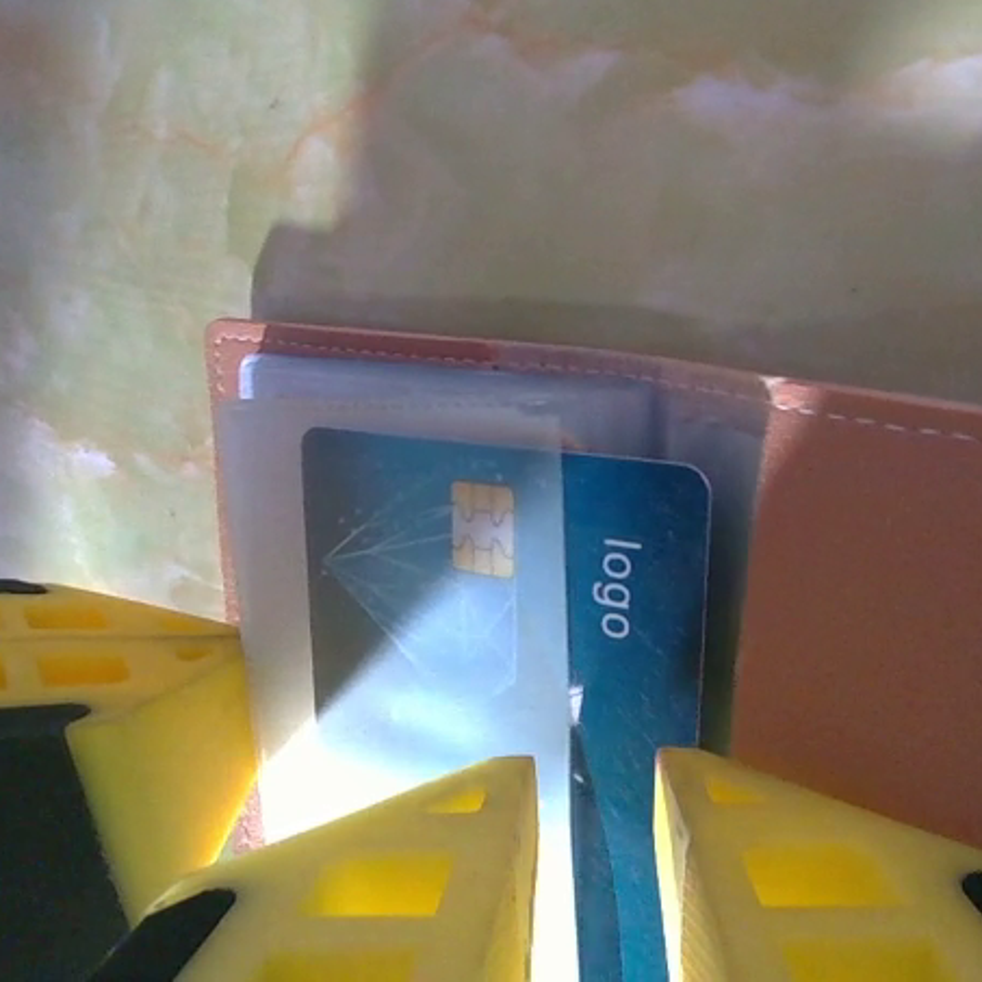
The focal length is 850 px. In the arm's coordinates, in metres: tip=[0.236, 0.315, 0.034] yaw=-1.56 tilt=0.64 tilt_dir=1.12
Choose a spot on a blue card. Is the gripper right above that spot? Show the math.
Blue card: pixel (629, 560)
Spot straight below the gripper: (614, 778)
Error right in the picture ≈ 0.001 m
Error up in the picture ≈ 0.026 m
Picture right, in the arm's axes = (cos(yaw), sin(yaw)) = (cos(-1.56), sin(-1.56)) = (0.011, -1.000)
Picture up, in the arm's axes = (-sin(yaw), cos(yaw)) = (1.000, 0.011)
Move = error right × picture right + error up × picture up = 0.001 × (0.011, -1.000) + 0.026 × (1.000, 0.011) = (0.026, -0.001) m
New position = tip + move = (0.236, 0.315) + (0.026, -0.001) = (0.262, 0.314) m
Distance to move = √(0.026² + (-0.001)²) = 0.026 m
Lined up (within 0.02 m)? 0.026 ≥ 0.02, so no
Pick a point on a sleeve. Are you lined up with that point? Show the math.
Sleeve: pixel (274, 595)
Spot straight below the gripper: (614, 778)
Error right in the picture ≈ -0.050 m
Error up in the picture ≈ 0.016 m
Picture right, in the arm's axes = (cos(yaw), sin(yaw)) = (cos(-1.56), sin(-1.56)) = (0.011, -1.000)
Picture up, in the arm's axes = (-sin(yaw), cos(yaw)) = (1.000, 0.011)
Move = error right × picture right + error up × picture up = -0.050 × (0.011, -1.000) + 0.016 × (1.000, 0.011) = (0.015, 0.050) m
New position = tip + move = (0.236, 0.315) + (0.015, 0.050) = (0.251, 0.365) m
Distance to move = √(0.015² + 0.050²) = 0.052 m
Lined up (within 0.02 m)? 0.052 ≥ 0.02, so no
